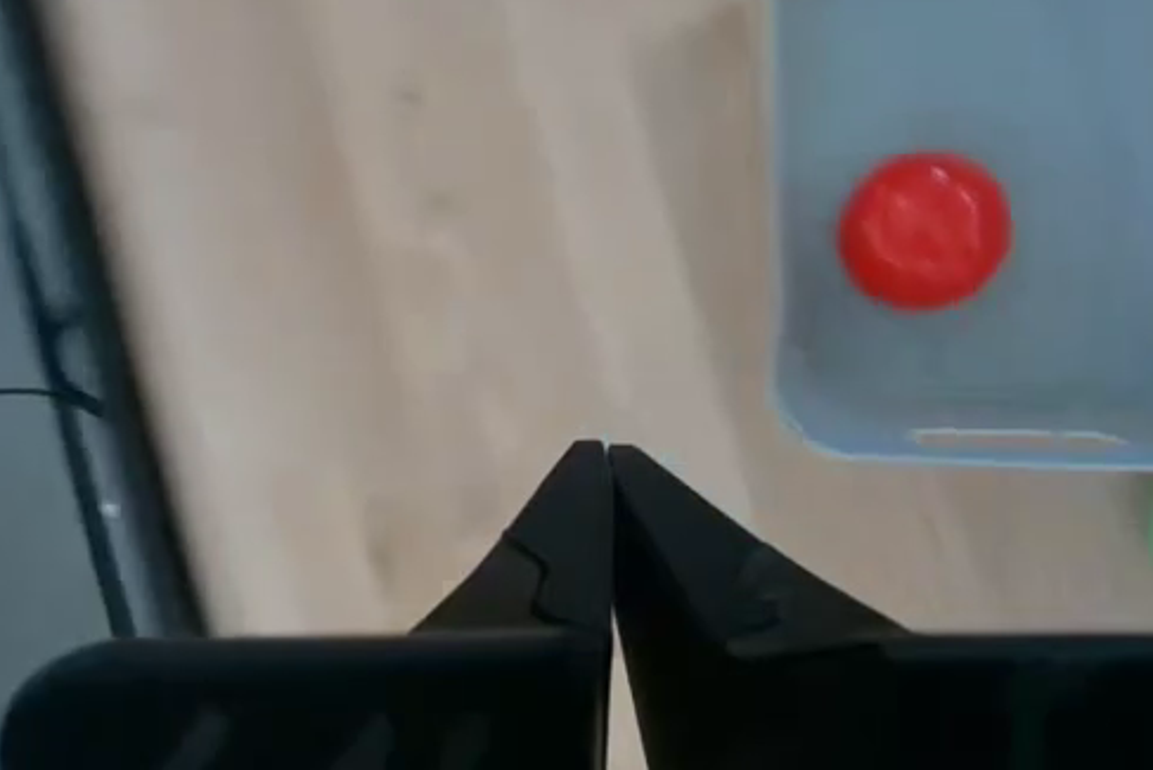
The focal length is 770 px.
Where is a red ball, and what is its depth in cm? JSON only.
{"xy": [924, 233], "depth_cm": 26.2}
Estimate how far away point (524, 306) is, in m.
0.337
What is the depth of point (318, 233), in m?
0.369
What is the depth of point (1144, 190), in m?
0.253
